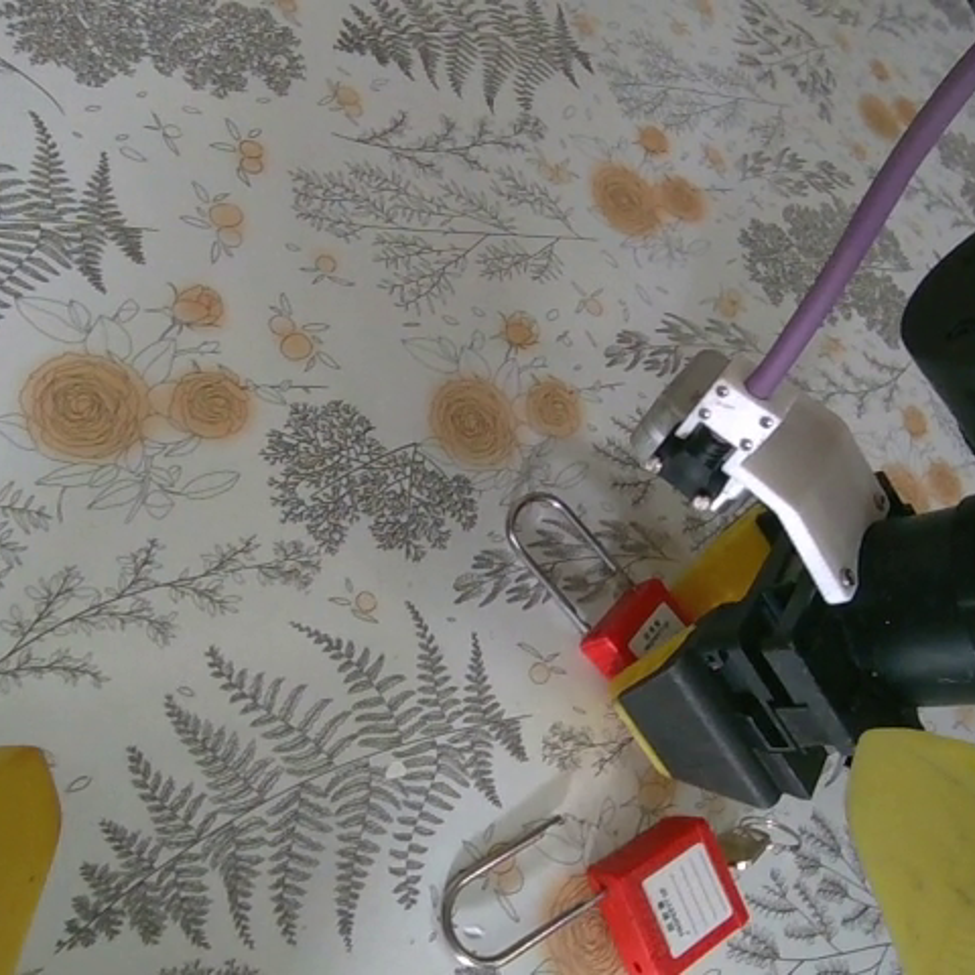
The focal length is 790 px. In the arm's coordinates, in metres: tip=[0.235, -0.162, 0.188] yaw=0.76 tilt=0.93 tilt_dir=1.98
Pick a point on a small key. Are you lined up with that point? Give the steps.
Small key: at (752, 839)
Going straight down, the gripper lands at: (208, 808)
Offset right in the picture: about 0.211 m
Offset up in the picture: about -0.012 m
Picture right, in the arm's axes = (cos(yaw), sin(yaw)) = (cos(0.76), sin(0.76)) = (0.725, 0.689)
Picture up, in the arm's axes = (-sin(yaw), cos(yaw)) = (-0.689, 0.725)
Move = offset right * picture right + offset up * picture up = 0.211 * (0.725, 0.689) + (-0.012) * (-0.689, 0.725) = (0.161, 0.137) m
New position = tip + move = (0.235, -0.162) + (0.161, 0.137) = (0.396, -0.025) m
Length of the move = sqrt(0.161^2 + 0.137^2) = 0.211 m
Lined up (within 0.02 m)? 0.211 >= 0.02, so no
